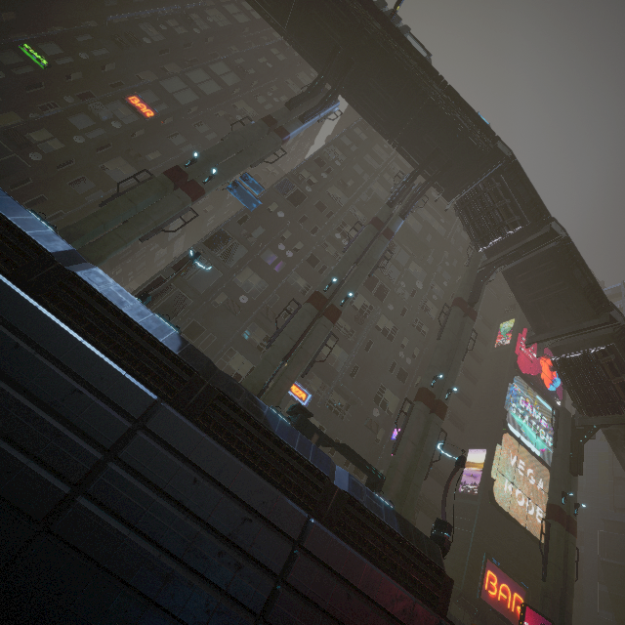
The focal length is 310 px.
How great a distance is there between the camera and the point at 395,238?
114ft

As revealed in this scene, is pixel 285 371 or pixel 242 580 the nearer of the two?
pixel 242 580

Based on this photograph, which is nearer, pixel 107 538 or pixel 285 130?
pixel 107 538

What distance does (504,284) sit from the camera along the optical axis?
46.1 meters

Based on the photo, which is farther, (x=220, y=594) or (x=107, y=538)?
(x=220, y=594)

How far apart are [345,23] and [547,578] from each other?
128 feet

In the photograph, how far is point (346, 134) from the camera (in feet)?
116

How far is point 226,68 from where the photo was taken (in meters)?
30.7

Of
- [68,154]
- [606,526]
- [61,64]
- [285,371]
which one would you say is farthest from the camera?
[606,526]

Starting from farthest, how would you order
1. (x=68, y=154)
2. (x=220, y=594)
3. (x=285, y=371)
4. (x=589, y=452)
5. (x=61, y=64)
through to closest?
(x=589, y=452) > (x=61, y=64) > (x=68, y=154) > (x=285, y=371) > (x=220, y=594)

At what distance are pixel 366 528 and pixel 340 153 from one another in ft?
110

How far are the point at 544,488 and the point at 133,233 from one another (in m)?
39.4

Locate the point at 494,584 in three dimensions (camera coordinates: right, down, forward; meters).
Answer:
(13.82, 20.64, 23.72)

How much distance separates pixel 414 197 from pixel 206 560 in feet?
87.5

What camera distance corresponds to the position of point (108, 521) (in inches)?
310

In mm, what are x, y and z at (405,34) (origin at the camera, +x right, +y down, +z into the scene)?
(7307, -21768, 24484)

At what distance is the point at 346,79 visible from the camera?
24.6m

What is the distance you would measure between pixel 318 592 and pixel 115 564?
572 cm

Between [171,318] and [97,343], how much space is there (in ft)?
33.2

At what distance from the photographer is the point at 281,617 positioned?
8.71 metres

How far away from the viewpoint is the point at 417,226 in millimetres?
37719

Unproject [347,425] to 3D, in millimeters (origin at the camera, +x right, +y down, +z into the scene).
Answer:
(2673, 8696, 24094)

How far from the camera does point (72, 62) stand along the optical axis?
917 inches
